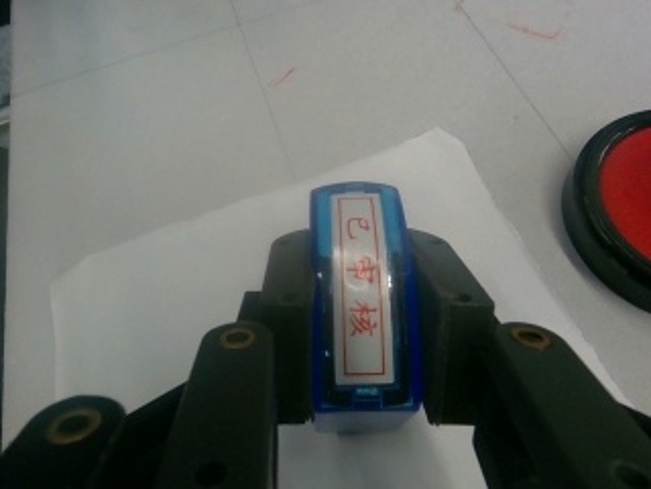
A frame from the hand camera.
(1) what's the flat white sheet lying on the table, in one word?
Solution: paper
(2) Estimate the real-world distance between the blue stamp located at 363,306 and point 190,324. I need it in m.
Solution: 0.073
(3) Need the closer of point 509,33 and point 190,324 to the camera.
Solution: point 190,324
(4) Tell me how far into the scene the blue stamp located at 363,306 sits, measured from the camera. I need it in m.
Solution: 0.086
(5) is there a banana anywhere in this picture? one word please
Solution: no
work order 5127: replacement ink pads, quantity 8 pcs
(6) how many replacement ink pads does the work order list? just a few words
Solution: 8 pcs
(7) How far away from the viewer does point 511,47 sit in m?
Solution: 0.177
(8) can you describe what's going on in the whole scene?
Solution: a black gripper is holding a blue stamp with a white label that has red chinese characters on it, over a sheet of white paper. the paper is on a light tabletop with a few red marks. a round red pad with a black rim sits off to the right.
